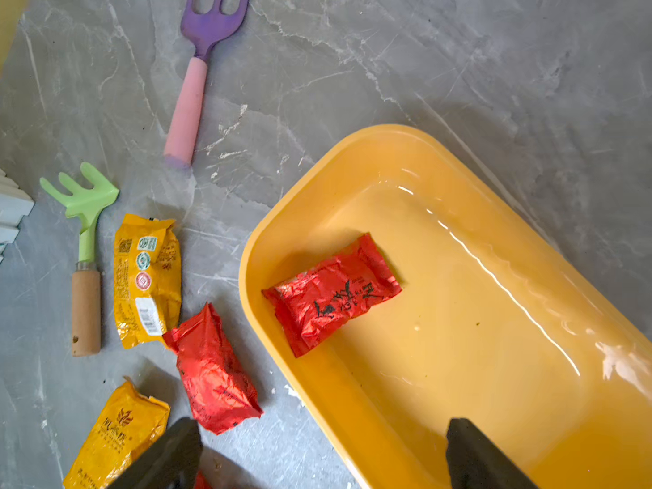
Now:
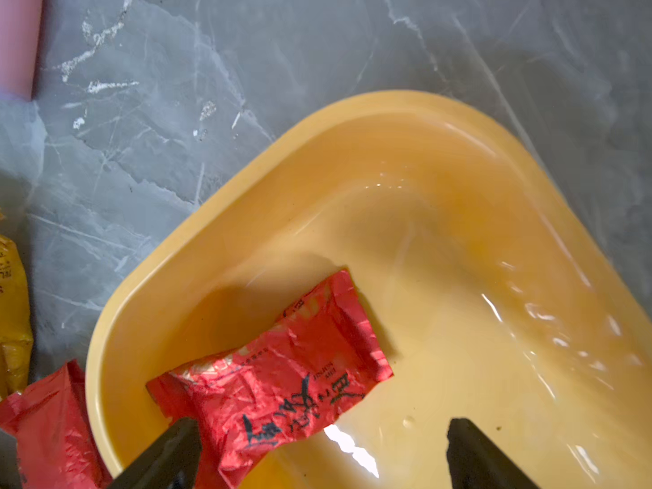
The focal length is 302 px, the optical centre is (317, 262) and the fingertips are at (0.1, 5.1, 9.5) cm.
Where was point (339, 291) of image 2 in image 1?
[364, 245]
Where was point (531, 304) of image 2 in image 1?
[483, 240]
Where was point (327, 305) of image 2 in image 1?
[358, 251]
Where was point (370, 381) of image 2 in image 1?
[387, 291]
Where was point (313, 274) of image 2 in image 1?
[348, 239]
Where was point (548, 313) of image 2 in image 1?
[494, 244]
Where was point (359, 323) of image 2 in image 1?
[378, 262]
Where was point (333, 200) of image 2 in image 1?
[356, 196]
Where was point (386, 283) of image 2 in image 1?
[393, 239]
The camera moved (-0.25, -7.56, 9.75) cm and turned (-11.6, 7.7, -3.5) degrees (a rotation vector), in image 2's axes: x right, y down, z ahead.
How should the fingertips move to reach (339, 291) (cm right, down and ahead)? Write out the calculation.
Match in image 1: (364, 245)
Lens distortion: small
With the camera's turn undone = (364, 245) rotated by (11.6, -7.7, 3.5) degrees = (327, 184)
Parallax in y = 184 - 291 = -107 px
Pixels from centre = 184 - 262 = -78 px
Depth = (focal length × move down - pixels from centre × move ahead) / parallax = (302 × (-7.56) - (-78) × 9.75) / (-107) = (-2283.12 - (-760.5)) / (-107) = -1522.62 / (-107) = 14.2 cm
Right of the camera = (x - centre x) × depth / focal length = (339 - 317) × 14.2 / 302 = 1.0 cm
Down from the camera = (y - centre y) × depth / focal length = (291 - 262) × 14.2 / 302 = 1.4 cm
From the fingertips = (right, down, depth) - fingertips = (1.0, 1.4, 14.2) - (0.1, 5.1, 9.5) = (0.9, -3.7, 4.7) cm
Is that point where the fingertips would close? no
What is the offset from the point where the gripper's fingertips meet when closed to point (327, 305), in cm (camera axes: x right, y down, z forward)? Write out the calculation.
Match in image 1: (358, 251)
Lens distortion: small
With the camera's turn undone = (358, 251) rotated by (11.6, -7.7, 3.5) degrees = (320, 190)
Parallax in y = 190 - 305 = -115 px
Pixels from centre = 190 - 262 = -72 px
Depth = (focal length × move down - pixels from centre × move ahead) / parallax = (302 × (-7.56) - (-72) × 9.75) / (-115) = (-2283.12 - (-702)) / (-115) = -1581.12 / (-115) = 13.7 cm
Right of the camera ≈ 0.4 cm
Down from the camera ≈ 1.8 cm
From the fingertips = (right, down, depth) - fingertips = (0.4, 1.8, 13.7) - (0.1, 5.1, 9.5) = (0.3, -3.3, 4.2) cm
Is that point where the fingertips would close? no
